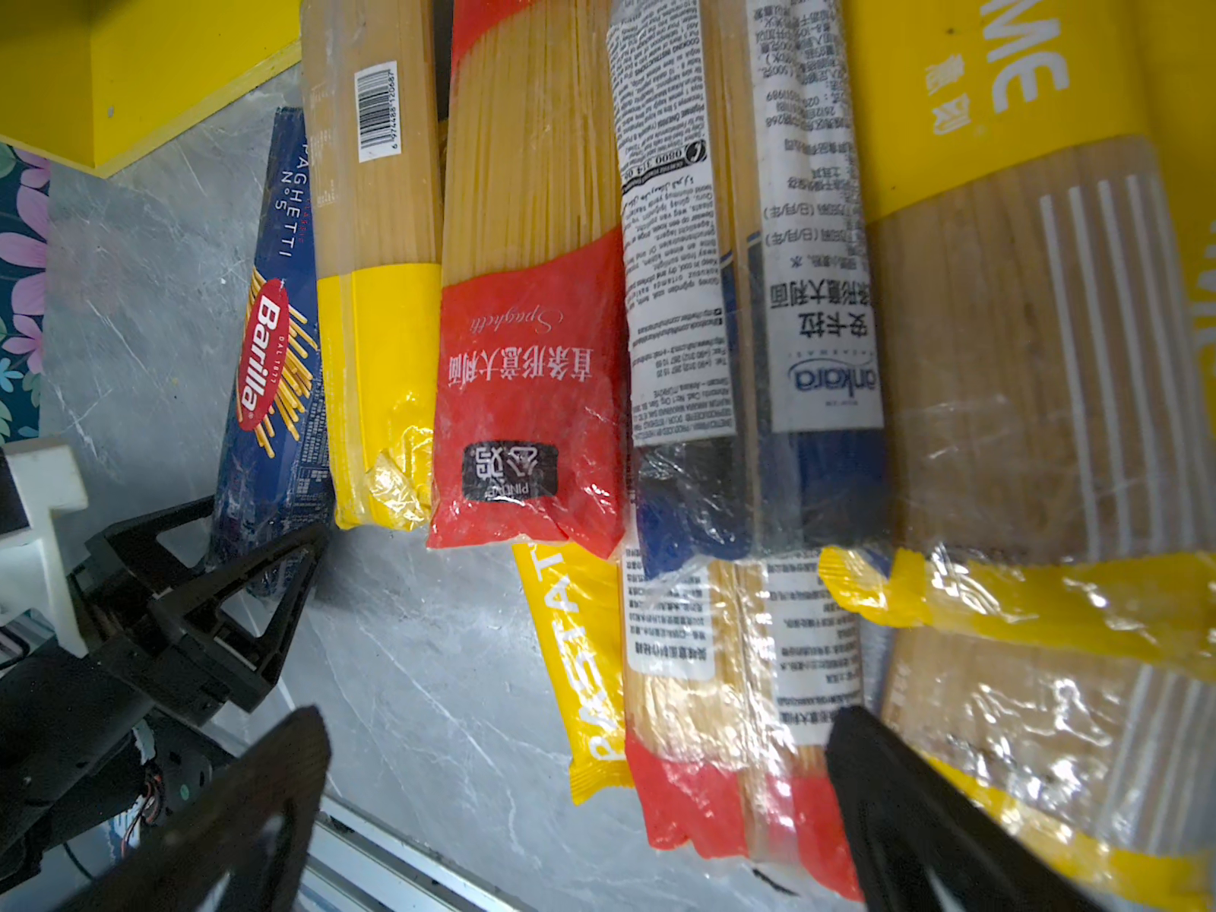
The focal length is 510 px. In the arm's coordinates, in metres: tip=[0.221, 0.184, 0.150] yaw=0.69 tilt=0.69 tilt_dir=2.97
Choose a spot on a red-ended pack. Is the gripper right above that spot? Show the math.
Red-ended pack: at (533, 324)
Where the gripper would land: (703, 601)
Gap right in the picture ≈ -0.057 m
Gap up in the picture ≈ 0.096 m
Picture right, in the arm's axes = (cos(yaw), sin(yaw)) = (cos(0.69), sin(0.69)) = (0.771, 0.637)
Picture up, in the arm's axes = (-sin(yaw), cos(yaw)) = (-0.637, 0.771)
Move = gap right × picture right + gap up × picture up = -0.057 × (0.771, 0.637) + 0.096 × (-0.637, 0.771) = (-0.105, 0.038) m
Target = tip + move = (0.221, 0.184) + (-0.105, 0.038) = (0.116, 0.222) m
Length of the move = √((-0.105)² + 0.038²) = 0.112 m
Lined up (within 0.02 m)? 0.112 ≥ 0.02, so no
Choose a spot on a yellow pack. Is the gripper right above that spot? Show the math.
Yellow pack: at (568, 581)
Where the gripper would land: (703, 601)
Gap right in the picture ≈ -0.060 m
Gap up in the picture ≈ 0.000 m
Picture right, in the arm's axes = (cos(yaw), sin(yaw)) = (cos(0.69), sin(0.69)) = (0.771, 0.637)
Picture up, in the arm's axes = (-sin(yaw), cos(yaw)) = (-0.637, 0.771)
Move = gap right × picture right + gap up × picture up = -0.060 × (0.771, 0.637) + 0.000 × (-0.637, 0.771) = (-0.046, -0.038) m
Target = tip + move = (0.221, 0.184) + (-0.046, -0.038) = (0.175, 0.146) m
Length of the move = √((-0.046)² + (-0.038)²) = 0.060 m
Lined up (within 0.02 m)? 0.060 ≥ 0.02, so no
